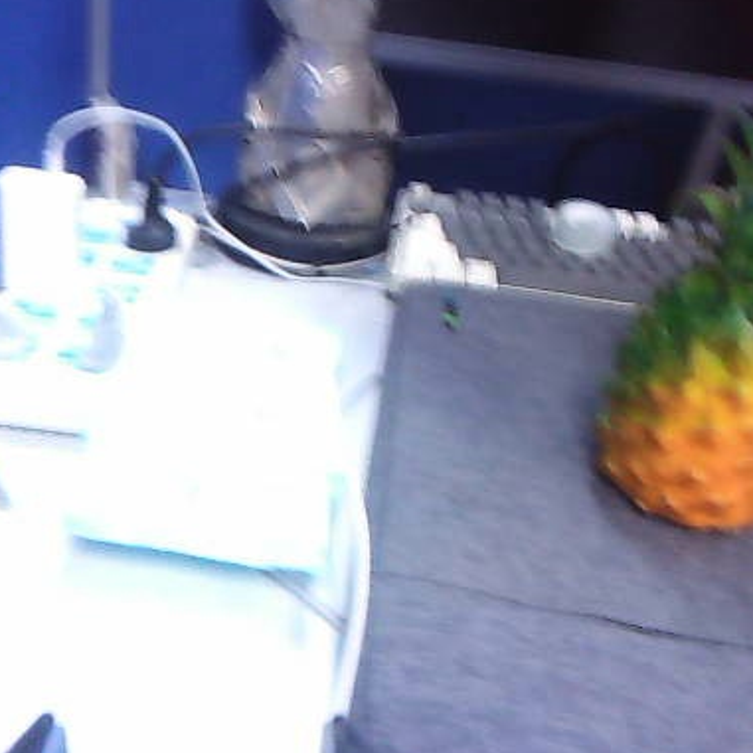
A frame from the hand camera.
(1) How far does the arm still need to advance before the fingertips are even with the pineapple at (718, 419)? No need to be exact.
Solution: Roughly 11 inches.
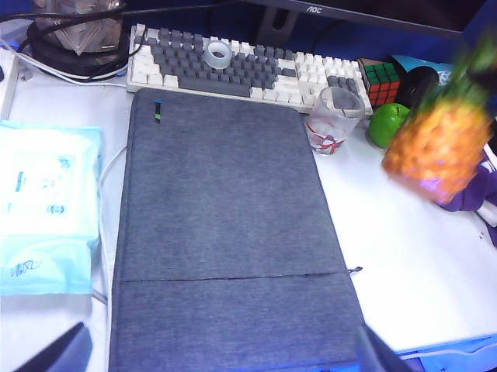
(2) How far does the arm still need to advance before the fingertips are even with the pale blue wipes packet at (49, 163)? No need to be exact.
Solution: Roughly 11 inches.
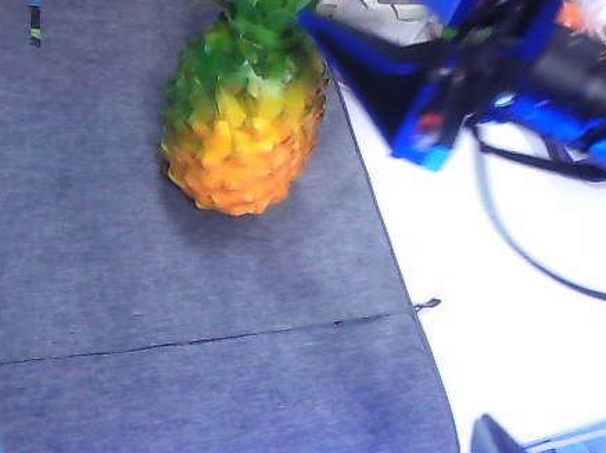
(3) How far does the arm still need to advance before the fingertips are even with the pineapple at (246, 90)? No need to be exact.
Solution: Roughly 10 inches.
